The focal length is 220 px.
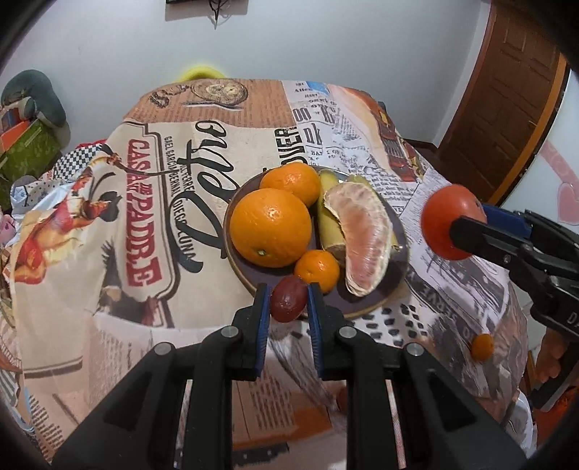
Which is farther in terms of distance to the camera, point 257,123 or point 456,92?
point 456,92

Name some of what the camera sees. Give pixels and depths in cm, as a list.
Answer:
- tabletop (108, 224): 18.2 cm
- plate (376, 305): 17.3 cm
- little orange (316, 270): 17.1 cm
- yellow banana (331, 227): 20.0 cm
- small dark red fruit (287, 298): 11.2 cm

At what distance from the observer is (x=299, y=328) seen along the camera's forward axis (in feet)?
0.559

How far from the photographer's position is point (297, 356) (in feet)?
0.507

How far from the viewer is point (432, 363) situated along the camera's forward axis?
55mm

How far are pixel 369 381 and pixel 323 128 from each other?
0.409 meters

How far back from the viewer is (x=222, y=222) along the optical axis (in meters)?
0.227

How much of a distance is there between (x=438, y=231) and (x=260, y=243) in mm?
122

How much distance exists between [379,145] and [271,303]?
38.5 cm

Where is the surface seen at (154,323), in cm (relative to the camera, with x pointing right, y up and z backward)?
(-11.6, -7.7, -15.4)

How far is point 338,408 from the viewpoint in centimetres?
12.9

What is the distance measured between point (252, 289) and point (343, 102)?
473 millimetres

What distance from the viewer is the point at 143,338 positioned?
13.8cm

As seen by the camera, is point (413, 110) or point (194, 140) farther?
point (413, 110)

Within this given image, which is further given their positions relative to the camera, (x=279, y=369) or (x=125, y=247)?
(x=125, y=247)

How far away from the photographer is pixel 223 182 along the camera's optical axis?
0.271m

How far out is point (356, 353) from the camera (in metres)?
0.066

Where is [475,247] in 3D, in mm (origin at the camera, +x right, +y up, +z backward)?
(98, -8, -88)
